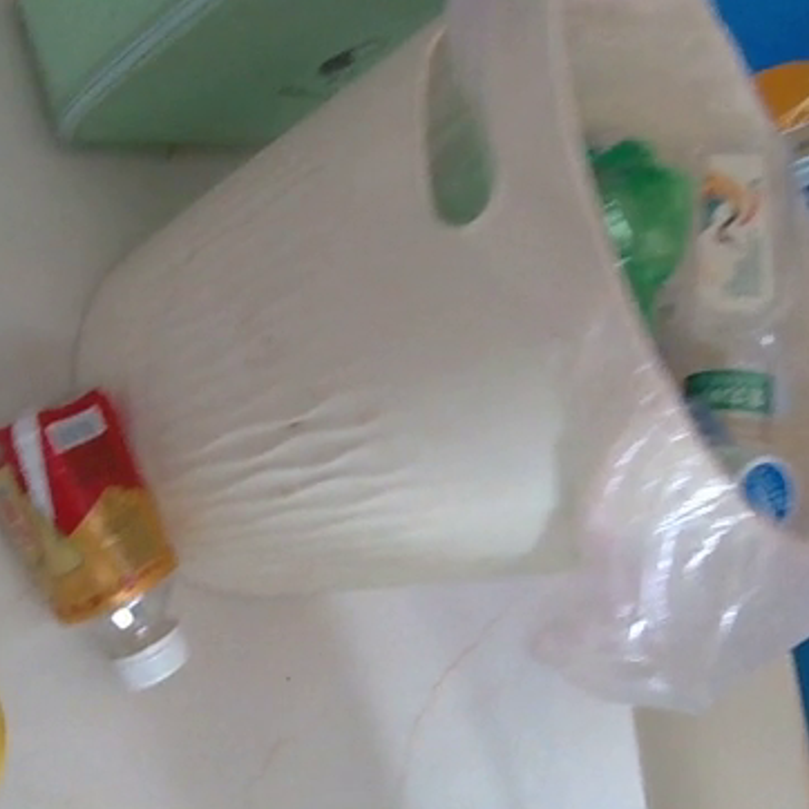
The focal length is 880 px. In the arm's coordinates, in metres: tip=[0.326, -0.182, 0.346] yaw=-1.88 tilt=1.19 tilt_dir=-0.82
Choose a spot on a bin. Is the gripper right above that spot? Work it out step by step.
Bin: pixel (363, 441)
Spot straight below the gripper: left of the picture
Error right in the picture ≈ 0.137 m
Error up in the picture ≈ 0.116 m
Picture right, in the arm's axes = (cos(yaw), sin(yaw)) = (cos(-1.88), sin(-1.88)) = (-0.304, -0.953)
Picture up, in the arm's axes = (-sin(yaw), cos(yaw)) = (0.953, -0.304)
Move = error right × picture right + error up × picture up = 0.137 × (-0.304, -0.953) + 0.116 × (0.953, -0.304) = (0.069, -0.166) m
Goal = tip + move = (0.326, -0.182) + (0.069, -0.166) = (0.395, -0.348) m
Length of the move = √(0.069² + (-0.166)²) = 0.180 m
Lined up (within 0.02 m)? 0.180 ≥ 0.02, so no
